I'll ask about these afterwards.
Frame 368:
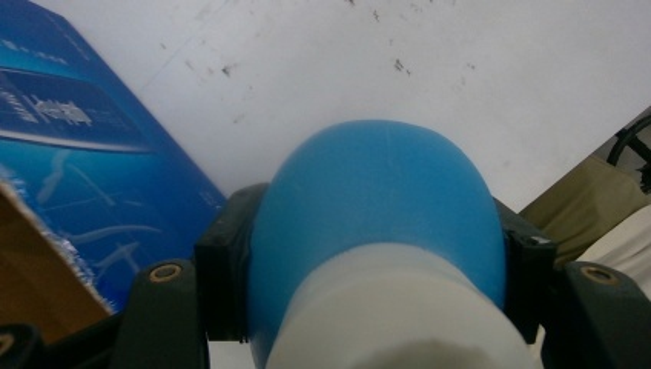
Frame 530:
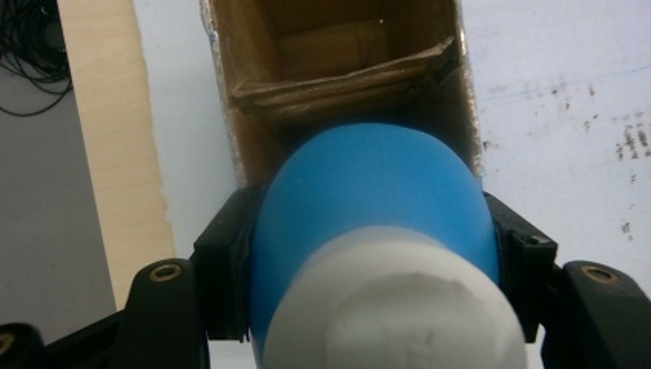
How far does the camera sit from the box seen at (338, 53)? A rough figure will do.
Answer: 30 cm.
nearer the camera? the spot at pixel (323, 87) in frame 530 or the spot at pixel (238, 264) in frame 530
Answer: The nearer one is the spot at pixel (238, 264) in frame 530.
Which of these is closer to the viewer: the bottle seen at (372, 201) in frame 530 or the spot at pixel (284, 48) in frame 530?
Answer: Should be the bottle seen at (372, 201) in frame 530.
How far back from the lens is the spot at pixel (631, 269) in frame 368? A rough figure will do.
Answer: I'd estimate 37 cm.
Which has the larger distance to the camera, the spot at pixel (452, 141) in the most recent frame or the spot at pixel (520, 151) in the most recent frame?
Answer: The spot at pixel (520, 151) in the most recent frame, it's more distant.
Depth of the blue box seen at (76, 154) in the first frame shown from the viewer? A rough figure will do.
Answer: Estimated at 17 cm.
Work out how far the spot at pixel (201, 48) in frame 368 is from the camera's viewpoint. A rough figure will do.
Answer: The camera is 28 cm from the spot at pixel (201, 48) in frame 368.
